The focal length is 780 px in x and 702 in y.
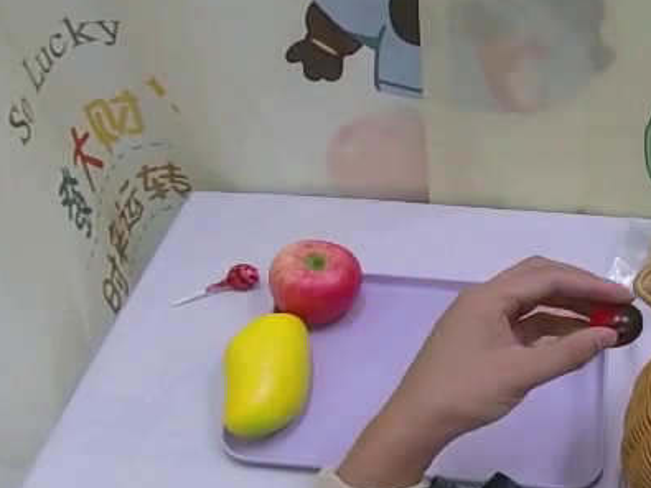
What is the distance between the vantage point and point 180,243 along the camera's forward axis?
2.715 feet

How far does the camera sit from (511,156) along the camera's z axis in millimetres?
757

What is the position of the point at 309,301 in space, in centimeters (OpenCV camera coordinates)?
(-1.3, 5.5, 67.8)

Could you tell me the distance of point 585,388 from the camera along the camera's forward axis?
620 mm

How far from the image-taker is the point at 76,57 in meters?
0.81

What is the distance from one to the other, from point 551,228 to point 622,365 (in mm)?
195

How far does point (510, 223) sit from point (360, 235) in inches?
6.08

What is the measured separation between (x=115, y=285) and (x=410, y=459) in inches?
19.48

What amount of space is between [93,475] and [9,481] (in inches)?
2.29

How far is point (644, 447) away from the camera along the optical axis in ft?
1.53

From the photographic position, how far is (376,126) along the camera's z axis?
2.552 ft

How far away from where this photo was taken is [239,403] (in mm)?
623

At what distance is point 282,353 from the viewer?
0.65 meters

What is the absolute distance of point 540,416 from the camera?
0.62 metres

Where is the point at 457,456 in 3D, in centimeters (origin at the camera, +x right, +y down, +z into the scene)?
(10.5, 19.3, 62.4)

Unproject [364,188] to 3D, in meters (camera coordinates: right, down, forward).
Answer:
(0.042, -0.065, 0.848)
